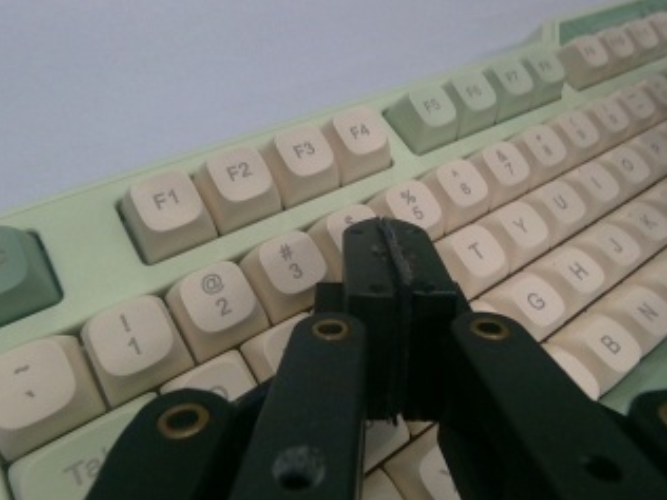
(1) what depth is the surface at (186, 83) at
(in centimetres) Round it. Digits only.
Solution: 19
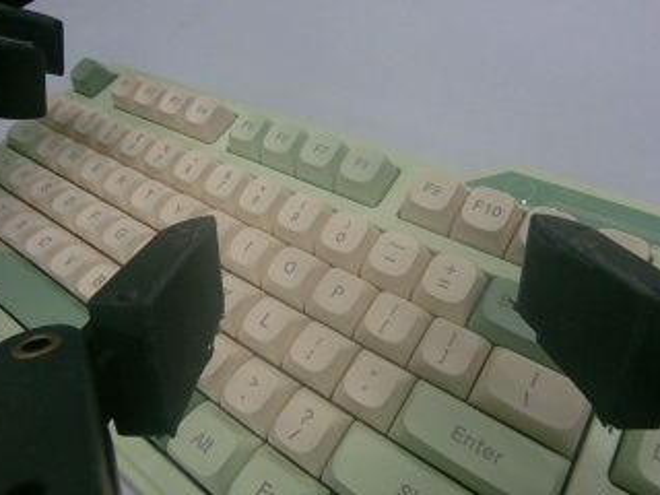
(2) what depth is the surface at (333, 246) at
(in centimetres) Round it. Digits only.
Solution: 15
